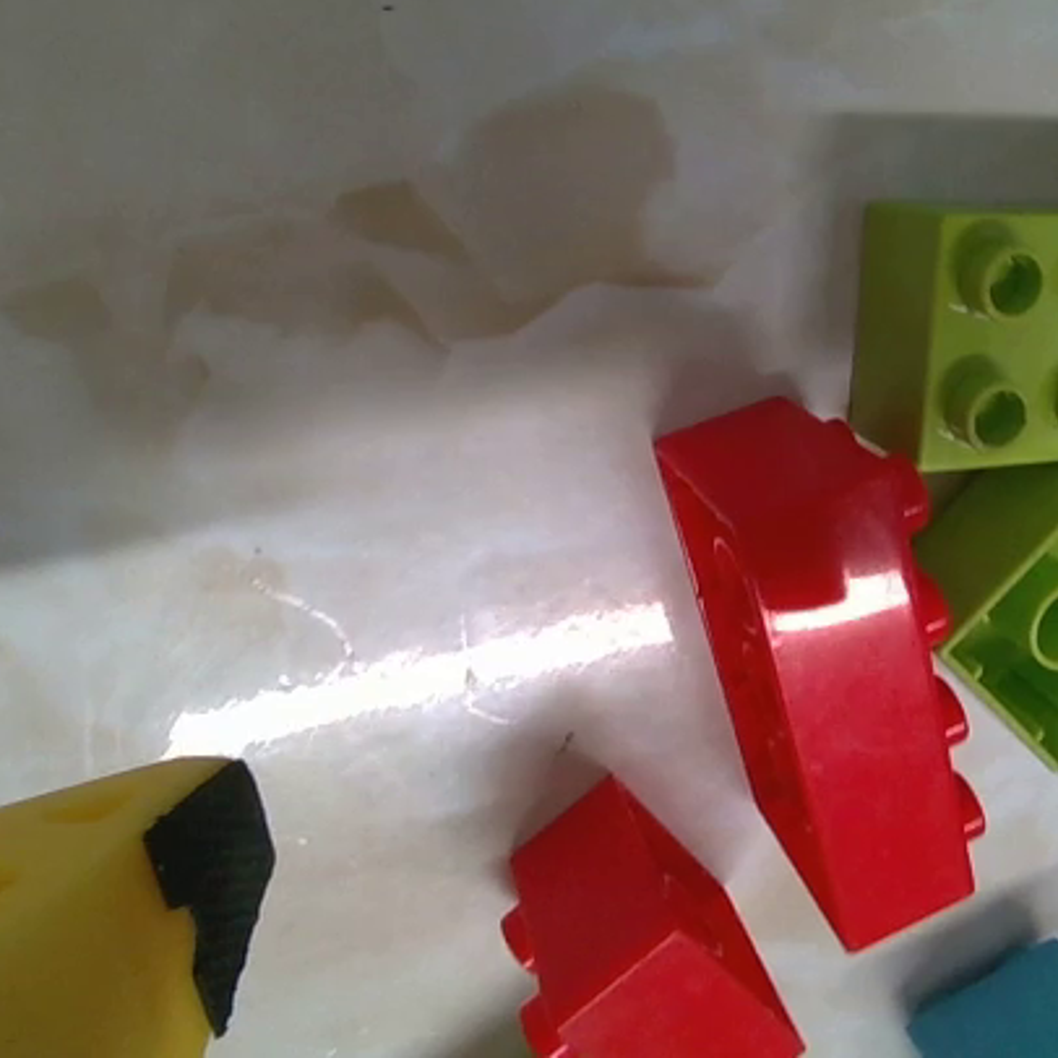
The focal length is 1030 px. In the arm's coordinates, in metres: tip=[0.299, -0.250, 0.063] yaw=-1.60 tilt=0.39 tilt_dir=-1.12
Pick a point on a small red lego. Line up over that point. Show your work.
Small red lego: at (642, 939)
Going straight down, the gripper lands at: (560, 602)
Offset right in the picture ~ 0.002 m
Offset up in the picture ~ -0.033 m
Picture right, in the arm's axes = (cos(yaw), sin(yaw)) = (cos(-1.60), sin(-1.60)) = (-0.029, -1.000)
Picture up, in the arm's axes = (-sin(yaw), cos(yaw)) = (1.000, -0.029)
Move = offset right * picture right + offset up * picture up = 0.002 * (-0.029, -1.000) + (-0.033) * (1.000, -0.029) = (-0.033, -0.001) m
Target = tip + move = (0.299, -0.250) + (-0.033, -0.001) = (0.266, -0.251) m
Distance to move = sqrt((-0.033)**2 + (-0.001)**2) = 0.033 m
Lined up to begin with (within 0.02 m)? 0.033 >= 0.02, so no
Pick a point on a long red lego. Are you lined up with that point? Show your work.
Long red lego: at (811, 668)
Going straight down, the gripper lands at: (560, 602)
Offset right in the picture ~ 0.021 m
Offset up in the picture ~ 0.003 m
Picture right, in the arm's axes = (cos(yaw), sin(yaw)) = (cos(-1.60), sin(-1.60)) = (-0.029, -1.000)
Picture up, in the arm's axes = (-sin(yaw), cos(yaw)) = (1.000, -0.029)
Move = offset right * picture right + offset up * picture up = 0.021 * (-0.029, -1.000) + 0.003 * (1.000, -0.029) = (0.002, -0.021) m
Target = tip + move = (0.299, -0.250) + (0.002, -0.021) = (0.301, -0.271) m
Distance to move = sqrt(0.002**2 + (-0.021)**2) = 0.021 m
Lined up (within 0.02 m)? 0.021 >= 0.02, so no
